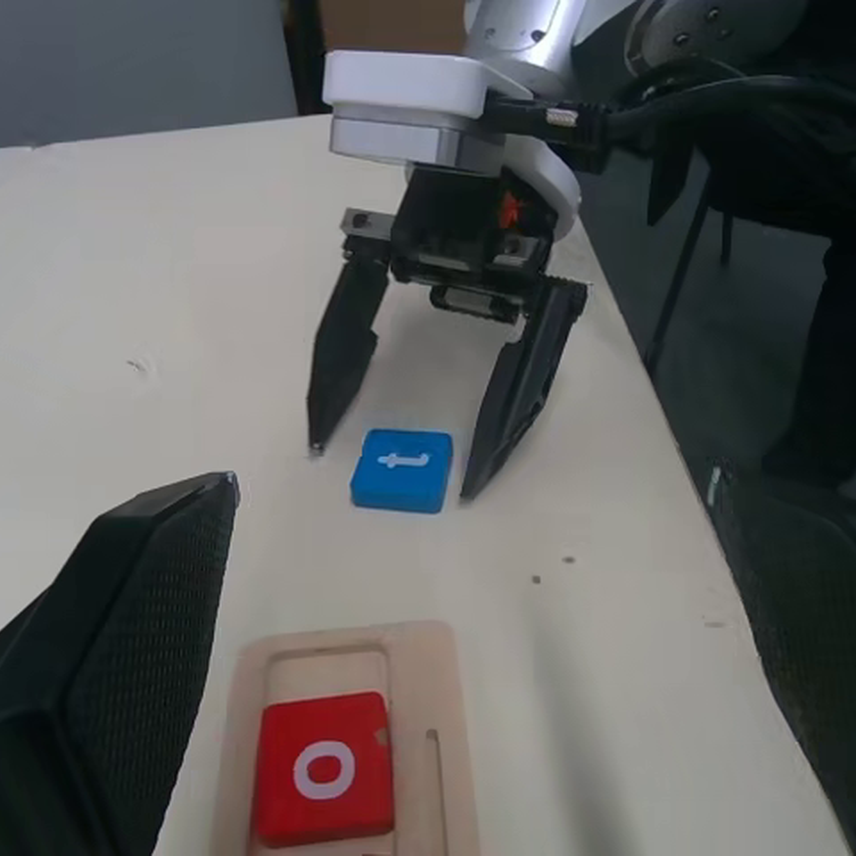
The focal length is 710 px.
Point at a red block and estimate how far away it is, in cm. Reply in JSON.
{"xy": [325, 748], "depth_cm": 16.6}
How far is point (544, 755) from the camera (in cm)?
17.1
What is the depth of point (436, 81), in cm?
16.5
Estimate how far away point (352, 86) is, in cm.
17.4
